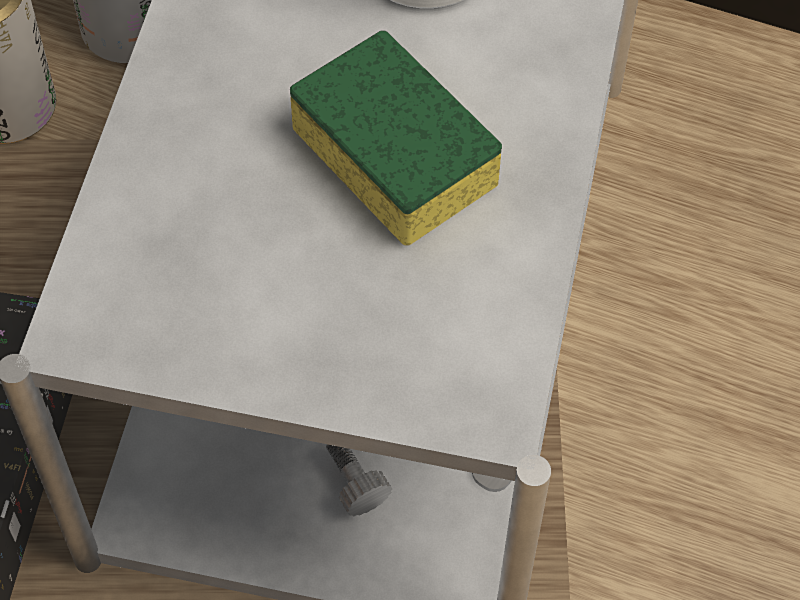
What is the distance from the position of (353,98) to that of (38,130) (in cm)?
37.5

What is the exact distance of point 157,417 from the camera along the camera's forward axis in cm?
101.3

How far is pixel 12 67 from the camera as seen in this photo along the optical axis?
3.511ft

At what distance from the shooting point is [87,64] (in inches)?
45.95

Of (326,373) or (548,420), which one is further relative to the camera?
(548,420)

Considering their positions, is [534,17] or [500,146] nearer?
[500,146]

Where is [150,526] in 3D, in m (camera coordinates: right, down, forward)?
(-0.142, 0.129, 0.978)

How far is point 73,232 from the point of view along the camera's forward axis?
82.5 cm

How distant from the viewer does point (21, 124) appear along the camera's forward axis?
1.12m

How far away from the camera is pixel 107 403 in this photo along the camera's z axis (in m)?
1.03

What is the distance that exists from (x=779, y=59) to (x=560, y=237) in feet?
1.36

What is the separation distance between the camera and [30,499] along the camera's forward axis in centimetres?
98.0

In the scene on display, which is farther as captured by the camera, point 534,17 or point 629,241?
point 629,241

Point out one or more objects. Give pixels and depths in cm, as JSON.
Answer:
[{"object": "bolt", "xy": [359, 483], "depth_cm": 96.1}]

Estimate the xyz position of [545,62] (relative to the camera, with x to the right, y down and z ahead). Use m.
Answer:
(0.074, -0.121, 0.880)

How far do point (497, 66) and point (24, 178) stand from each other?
38.1cm

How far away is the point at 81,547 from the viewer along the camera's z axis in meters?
0.95

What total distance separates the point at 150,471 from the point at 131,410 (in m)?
0.04
